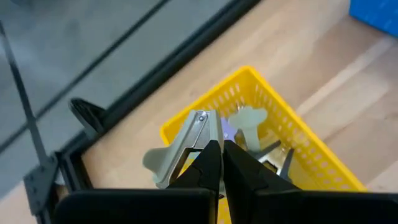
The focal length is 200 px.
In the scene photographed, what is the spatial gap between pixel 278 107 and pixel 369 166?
106mm

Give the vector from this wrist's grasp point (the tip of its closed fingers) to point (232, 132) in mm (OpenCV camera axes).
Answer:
(22, -1, 90)

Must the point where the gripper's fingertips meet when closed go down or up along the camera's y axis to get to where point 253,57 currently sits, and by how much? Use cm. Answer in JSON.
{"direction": "up", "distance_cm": 9.3}

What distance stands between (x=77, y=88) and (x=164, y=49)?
0.75 meters

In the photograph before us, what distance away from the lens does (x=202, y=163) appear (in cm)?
7.6

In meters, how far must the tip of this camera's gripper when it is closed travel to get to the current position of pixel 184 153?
0.02

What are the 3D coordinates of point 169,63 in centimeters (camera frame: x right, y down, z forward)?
(-4.6, -7.4, 29.4)

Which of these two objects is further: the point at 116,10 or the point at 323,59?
the point at 116,10

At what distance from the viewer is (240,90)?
216 millimetres

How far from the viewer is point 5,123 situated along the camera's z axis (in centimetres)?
166.8

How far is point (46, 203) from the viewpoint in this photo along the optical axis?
0.28 metres

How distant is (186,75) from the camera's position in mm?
288

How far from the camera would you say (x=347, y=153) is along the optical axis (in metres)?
0.20

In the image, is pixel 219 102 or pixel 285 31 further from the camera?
pixel 285 31

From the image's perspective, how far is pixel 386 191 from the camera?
7.18 inches

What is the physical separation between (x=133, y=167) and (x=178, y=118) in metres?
0.11

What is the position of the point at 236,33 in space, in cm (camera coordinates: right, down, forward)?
(5.0, -11.3, 28.2)

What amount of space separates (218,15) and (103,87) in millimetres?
1377

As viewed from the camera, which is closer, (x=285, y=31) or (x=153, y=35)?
(x=285, y=31)

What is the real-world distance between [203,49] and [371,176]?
0.800 feet

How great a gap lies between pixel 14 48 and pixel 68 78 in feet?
3.14

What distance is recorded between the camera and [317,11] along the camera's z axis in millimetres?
255

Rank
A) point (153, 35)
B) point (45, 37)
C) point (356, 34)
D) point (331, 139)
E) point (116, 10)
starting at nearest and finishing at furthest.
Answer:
1. point (331, 139)
2. point (356, 34)
3. point (153, 35)
4. point (116, 10)
5. point (45, 37)

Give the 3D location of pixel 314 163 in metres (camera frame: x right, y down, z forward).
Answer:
(0.103, 0.045, 0.182)

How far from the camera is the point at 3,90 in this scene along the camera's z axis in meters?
1.82

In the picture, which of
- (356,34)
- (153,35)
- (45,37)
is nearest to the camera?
(356,34)

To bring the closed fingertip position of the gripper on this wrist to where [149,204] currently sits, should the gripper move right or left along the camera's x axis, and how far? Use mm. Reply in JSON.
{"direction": "left", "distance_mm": 19}
